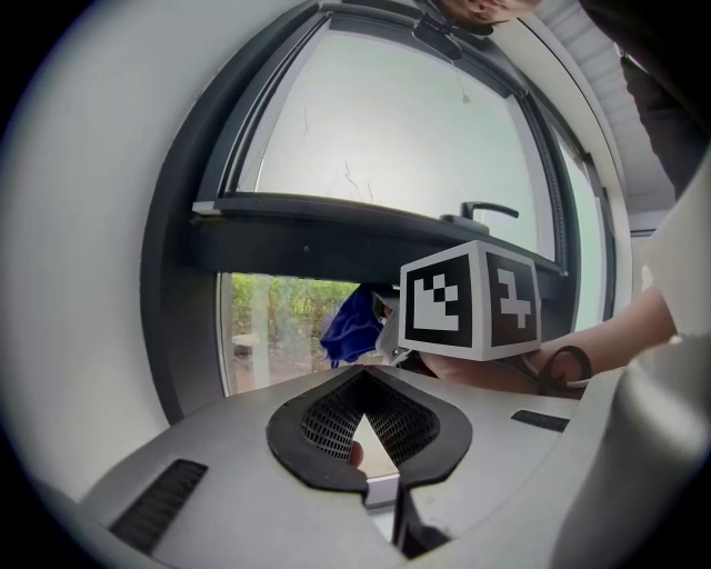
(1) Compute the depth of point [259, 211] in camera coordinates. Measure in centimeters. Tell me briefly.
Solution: Looking through the camera, point [259, 211] is about 16.7 centimeters away.
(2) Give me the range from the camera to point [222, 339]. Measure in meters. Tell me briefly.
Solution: From the viewpoint of this photo, point [222, 339] is 0.235 meters away.
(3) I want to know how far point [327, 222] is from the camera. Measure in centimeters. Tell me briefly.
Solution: Relative to the camera, point [327, 222] sits at a depth of 19.0 centimeters.
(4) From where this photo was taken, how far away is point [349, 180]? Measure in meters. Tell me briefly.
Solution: The distance from the camera to point [349, 180] is 0.255 meters.
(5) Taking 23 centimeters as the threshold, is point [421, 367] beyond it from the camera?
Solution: Nope
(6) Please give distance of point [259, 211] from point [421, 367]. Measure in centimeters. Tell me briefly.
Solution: Going straight from point [259, 211] to point [421, 367] covers 22.8 centimeters.
